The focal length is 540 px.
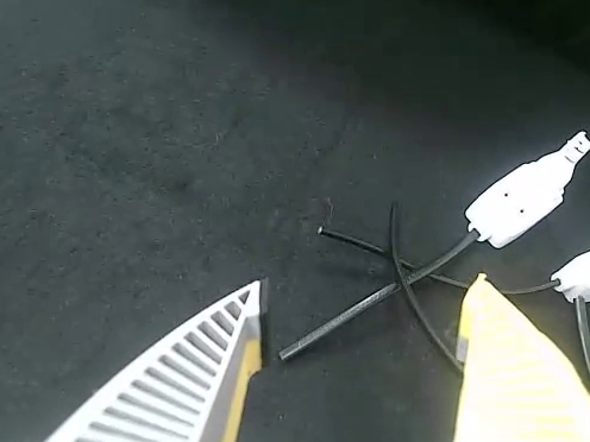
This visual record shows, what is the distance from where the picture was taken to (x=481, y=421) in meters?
0.09

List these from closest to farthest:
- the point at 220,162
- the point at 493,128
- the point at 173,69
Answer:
the point at 220,162
the point at 173,69
the point at 493,128

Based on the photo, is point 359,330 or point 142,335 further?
point 359,330

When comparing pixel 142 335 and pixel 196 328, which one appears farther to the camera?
pixel 142 335

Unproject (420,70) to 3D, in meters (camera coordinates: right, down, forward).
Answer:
(0.083, -0.099, 0.353)

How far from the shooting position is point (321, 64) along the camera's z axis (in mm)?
335

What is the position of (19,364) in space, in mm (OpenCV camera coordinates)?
(-107, 56, 213)

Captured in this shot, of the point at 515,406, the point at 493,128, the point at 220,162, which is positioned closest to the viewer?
the point at 515,406

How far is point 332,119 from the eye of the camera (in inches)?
12.35

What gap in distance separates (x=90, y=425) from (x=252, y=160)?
0.21 metres

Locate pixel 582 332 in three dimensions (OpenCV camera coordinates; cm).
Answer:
(14.1, 5.5, 27.0)

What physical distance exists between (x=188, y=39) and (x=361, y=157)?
12.5 cm

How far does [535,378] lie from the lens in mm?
93

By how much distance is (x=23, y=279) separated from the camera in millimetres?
229

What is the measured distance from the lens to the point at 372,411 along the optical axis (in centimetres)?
23.5

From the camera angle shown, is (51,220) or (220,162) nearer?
(51,220)

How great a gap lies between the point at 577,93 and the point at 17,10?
364mm

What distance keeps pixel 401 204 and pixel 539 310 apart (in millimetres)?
88

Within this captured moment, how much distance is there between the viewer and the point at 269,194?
27.8cm

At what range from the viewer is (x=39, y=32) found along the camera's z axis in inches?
11.71

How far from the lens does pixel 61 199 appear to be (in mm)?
251

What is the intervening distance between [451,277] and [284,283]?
8.8 centimetres

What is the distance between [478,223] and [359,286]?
77 mm
